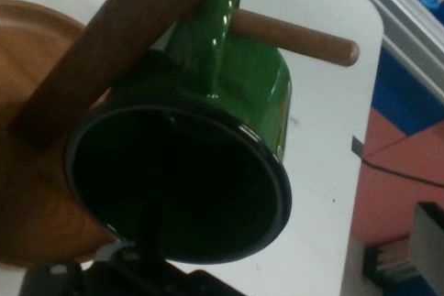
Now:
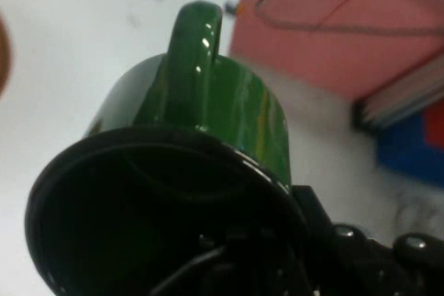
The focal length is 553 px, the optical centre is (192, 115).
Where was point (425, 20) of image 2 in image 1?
out of view
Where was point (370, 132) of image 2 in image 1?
[377, 283]
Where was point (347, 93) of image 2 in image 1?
[364, 235]
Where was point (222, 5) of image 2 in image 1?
[350, 142]
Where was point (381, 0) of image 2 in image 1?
[428, 152]
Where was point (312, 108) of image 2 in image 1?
hidden
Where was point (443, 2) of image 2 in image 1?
out of view
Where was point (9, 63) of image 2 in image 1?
hidden
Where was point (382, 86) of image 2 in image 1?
[402, 236]
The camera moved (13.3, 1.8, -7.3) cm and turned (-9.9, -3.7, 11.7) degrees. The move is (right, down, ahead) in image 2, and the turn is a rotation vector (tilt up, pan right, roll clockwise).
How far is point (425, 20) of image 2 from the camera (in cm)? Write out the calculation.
In image 1: out of view, so can't triangulate
Estimated depth ~ 112.0 cm
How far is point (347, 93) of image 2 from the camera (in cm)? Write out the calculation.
In image 1: (364, 235)
Lens distortion: small
Corrected for the turn = (364, 235) rotated by (9.9, 3.7, -11.7) degrees = (412, 99)
Shift in x = 412 - 347 = 65 px
Pixels from centre = 412 - 192 = 220 px
Depth = (focal length * move right - pixels from centre * move ahead) / shift = (553 * 13.3 - 220 * (-7.3)) / 65 = (7354.9 - (-1606)) / 65 = 8960.9 / 65 = 137.9 cm
